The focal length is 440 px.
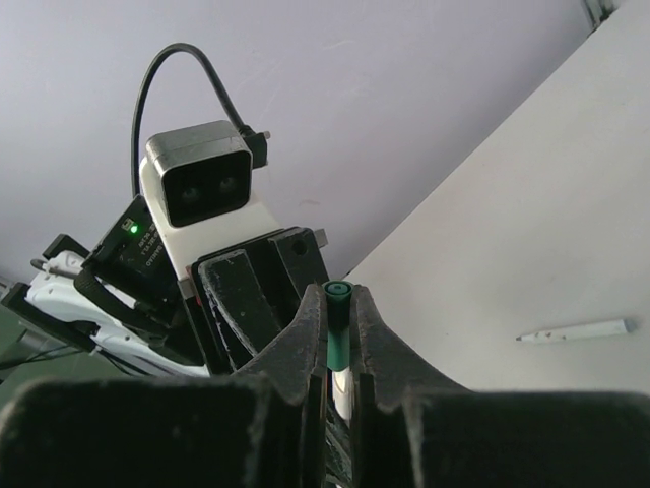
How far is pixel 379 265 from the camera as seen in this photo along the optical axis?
0.719 m

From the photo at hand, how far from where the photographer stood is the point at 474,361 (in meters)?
0.484

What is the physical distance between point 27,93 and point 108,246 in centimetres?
47.6

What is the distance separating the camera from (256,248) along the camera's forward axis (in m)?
0.215

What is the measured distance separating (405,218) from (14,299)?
55.0cm

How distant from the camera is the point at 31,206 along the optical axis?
66.0 centimetres

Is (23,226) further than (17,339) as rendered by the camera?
No

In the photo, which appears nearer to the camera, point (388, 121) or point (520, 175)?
point (520, 175)

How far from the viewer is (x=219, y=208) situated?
22.0 centimetres

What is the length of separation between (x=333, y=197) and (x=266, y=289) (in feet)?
1.869

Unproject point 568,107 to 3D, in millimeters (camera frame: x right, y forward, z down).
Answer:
(360, 626, -202)

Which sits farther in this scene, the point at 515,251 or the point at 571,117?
the point at 571,117

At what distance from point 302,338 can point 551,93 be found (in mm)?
730

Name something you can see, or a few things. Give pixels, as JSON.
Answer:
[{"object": "green cap", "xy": [337, 325]}]

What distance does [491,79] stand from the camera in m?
0.748

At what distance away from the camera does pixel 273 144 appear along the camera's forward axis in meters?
0.710

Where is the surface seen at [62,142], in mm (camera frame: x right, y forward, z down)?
(-370, 632, -143)

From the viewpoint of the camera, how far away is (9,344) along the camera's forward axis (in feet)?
2.370
